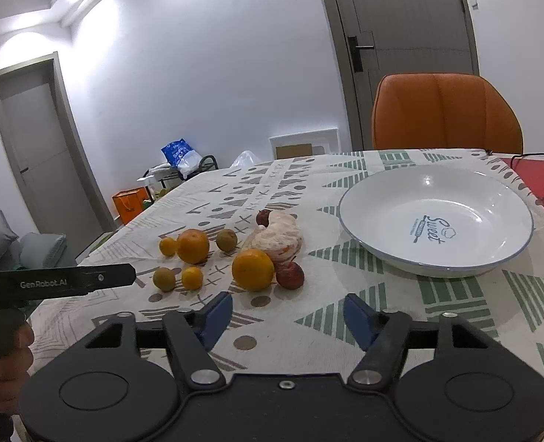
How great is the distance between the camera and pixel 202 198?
52.0 cm

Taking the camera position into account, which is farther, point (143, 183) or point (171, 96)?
point (143, 183)

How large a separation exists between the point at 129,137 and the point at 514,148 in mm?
2660

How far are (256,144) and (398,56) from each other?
44.65 inches

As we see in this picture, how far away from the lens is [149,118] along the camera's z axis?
2.056 metres

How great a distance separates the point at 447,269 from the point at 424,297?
0.132 feet

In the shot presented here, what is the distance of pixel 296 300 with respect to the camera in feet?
0.762

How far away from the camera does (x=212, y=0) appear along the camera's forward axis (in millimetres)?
1424

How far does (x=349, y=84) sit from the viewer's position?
150.2 centimetres

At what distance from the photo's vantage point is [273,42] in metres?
1.502

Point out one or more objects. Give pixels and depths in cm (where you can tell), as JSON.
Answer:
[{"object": "orange chair", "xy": [445, 113], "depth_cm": 65.5}, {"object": "empty white plate", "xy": [389, 246]}]

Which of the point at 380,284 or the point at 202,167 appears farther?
the point at 202,167

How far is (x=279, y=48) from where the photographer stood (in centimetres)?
151.5

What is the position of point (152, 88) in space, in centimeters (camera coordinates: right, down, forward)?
(-97.1, -106.8, 190.3)

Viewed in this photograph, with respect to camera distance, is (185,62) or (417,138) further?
(185,62)

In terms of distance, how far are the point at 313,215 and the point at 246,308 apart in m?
0.157

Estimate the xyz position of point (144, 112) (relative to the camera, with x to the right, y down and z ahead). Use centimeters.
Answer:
(-109.3, -91.9, 204.1)

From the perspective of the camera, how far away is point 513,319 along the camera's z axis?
0.462 feet
